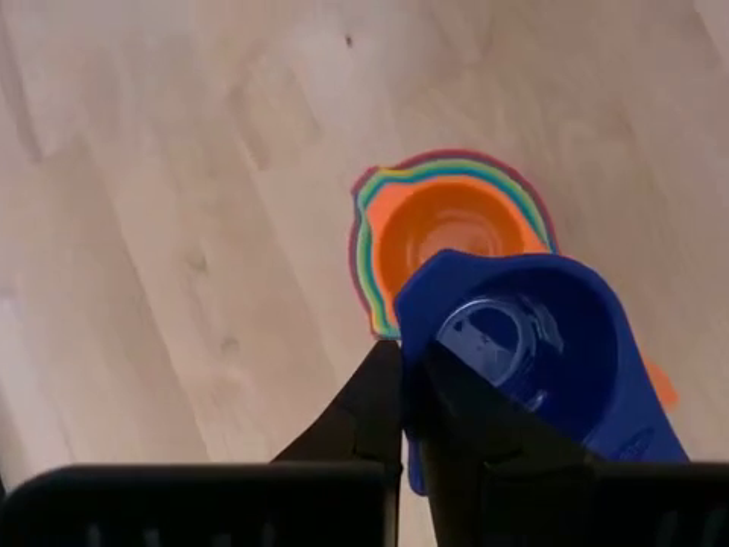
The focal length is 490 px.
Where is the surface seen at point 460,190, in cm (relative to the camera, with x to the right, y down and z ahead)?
(3.7, -3.2, 19.0)

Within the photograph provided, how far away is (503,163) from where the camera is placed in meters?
0.247

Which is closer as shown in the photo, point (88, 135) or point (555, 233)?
point (555, 233)

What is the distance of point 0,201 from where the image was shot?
0.328 meters

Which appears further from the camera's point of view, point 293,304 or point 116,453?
point 116,453

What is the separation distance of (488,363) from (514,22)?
0.199 m

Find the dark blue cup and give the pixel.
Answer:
(532, 357)

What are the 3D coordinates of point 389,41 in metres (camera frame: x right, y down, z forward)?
(0.013, -0.123, 0.262)

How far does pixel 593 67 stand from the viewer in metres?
0.237

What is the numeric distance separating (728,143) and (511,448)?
234 mm

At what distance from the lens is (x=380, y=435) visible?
6.4 cm

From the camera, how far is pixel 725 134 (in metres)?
0.222

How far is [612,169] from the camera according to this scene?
234 millimetres

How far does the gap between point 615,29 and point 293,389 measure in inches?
9.70

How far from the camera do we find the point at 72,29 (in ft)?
1.026

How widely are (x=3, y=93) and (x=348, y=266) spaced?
0.265 metres

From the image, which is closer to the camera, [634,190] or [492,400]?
[492,400]

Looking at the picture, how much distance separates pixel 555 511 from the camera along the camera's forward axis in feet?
0.144
